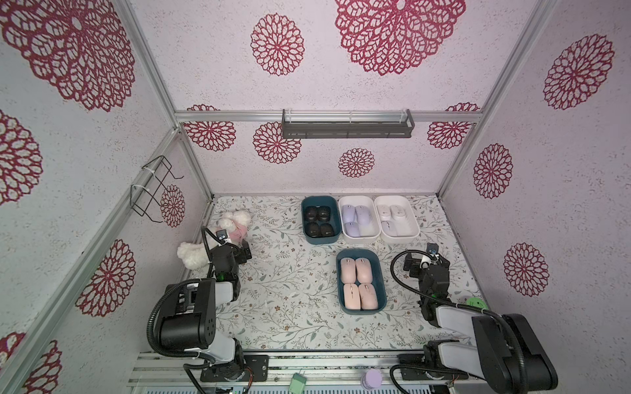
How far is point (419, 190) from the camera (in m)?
1.27
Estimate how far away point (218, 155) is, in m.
1.10
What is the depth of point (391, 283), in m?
0.94
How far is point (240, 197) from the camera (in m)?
1.24
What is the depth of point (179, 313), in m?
0.51
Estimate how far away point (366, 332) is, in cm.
82.9
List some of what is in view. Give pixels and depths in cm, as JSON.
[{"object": "large purple mouse bottom", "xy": [364, 213], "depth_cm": 112.3}, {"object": "black mouse", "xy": [309, 212], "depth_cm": 113.2}]
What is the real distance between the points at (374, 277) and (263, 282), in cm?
42.8
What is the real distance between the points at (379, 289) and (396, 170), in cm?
58.9
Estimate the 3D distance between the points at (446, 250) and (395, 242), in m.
0.21
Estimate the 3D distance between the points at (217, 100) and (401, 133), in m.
0.70
